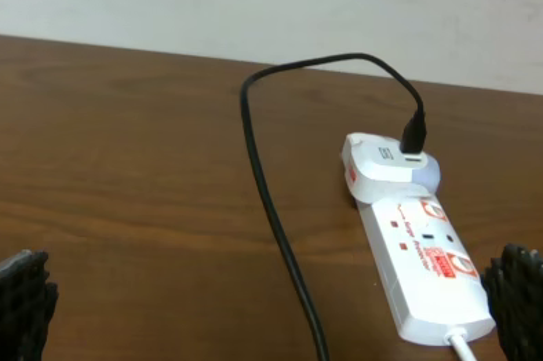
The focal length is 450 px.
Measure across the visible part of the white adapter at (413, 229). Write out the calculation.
Physical size ≈ 17.0 cm
Edges: (381, 136), (453, 346)
Apparent size = sqrt((453 - 381)^2 + (346 - 136)^2) = 222 px
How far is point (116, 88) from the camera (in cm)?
51.0
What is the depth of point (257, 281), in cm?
29.9
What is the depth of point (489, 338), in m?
0.283
